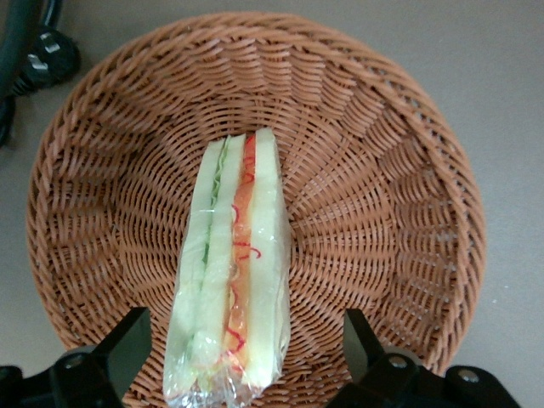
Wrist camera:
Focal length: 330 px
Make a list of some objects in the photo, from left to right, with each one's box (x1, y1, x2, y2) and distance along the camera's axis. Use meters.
1. brown wicker basket: [27, 13, 484, 406]; 0.233 m
2. wrapped sandwich: [163, 128, 290, 408]; 0.146 m

